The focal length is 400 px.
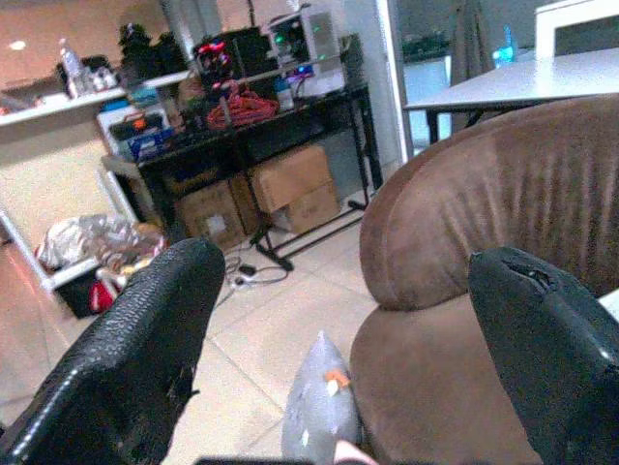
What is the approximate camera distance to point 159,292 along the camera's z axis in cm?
7.1

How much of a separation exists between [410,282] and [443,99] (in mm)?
638

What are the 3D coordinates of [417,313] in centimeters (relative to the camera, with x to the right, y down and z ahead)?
(22.8, 17.7, 85.0)

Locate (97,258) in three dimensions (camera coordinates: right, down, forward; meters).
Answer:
(-0.947, 0.117, 1.734)

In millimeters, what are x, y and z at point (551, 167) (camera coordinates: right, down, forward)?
(475, -128, 775)

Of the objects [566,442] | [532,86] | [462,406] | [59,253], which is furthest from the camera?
[59,253]

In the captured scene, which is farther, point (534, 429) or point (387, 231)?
point (387, 231)

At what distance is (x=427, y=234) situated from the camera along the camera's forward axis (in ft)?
2.727

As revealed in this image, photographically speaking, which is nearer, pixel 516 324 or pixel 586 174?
pixel 516 324

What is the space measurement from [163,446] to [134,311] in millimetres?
27

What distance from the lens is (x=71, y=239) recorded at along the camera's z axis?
193.0cm

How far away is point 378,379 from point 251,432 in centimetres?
60.8

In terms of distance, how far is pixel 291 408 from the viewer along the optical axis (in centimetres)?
79.2

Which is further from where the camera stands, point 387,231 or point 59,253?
point 59,253

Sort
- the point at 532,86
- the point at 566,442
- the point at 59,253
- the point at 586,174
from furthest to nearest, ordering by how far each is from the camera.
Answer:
1. the point at 59,253
2. the point at 532,86
3. the point at 586,174
4. the point at 566,442

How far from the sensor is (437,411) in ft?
1.995

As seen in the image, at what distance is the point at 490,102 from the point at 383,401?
0.788 metres

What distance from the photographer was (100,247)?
1716 millimetres

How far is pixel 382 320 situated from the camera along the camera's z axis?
0.867 meters

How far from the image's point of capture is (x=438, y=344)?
2.386 feet

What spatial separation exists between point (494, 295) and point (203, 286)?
65 millimetres

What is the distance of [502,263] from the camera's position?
87 millimetres

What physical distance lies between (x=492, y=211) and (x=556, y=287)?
831 mm
